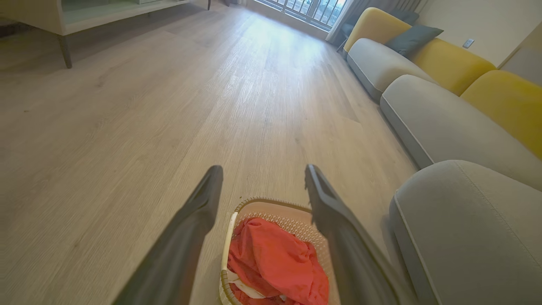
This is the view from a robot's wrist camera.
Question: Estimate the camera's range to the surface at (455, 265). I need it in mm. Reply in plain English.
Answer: 481mm.

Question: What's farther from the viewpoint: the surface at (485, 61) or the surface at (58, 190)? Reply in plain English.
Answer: The surface at (485, 61), it's more distant.

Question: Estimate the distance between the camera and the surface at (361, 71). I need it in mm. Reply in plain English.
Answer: Approximately 2177mm.

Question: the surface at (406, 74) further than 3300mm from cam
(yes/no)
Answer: No

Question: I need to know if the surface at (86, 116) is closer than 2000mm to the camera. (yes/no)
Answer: Yes

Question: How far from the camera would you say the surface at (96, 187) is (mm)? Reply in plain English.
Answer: The depth is 542mm.

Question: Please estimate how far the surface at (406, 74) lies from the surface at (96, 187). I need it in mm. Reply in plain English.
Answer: Around 2117mm.

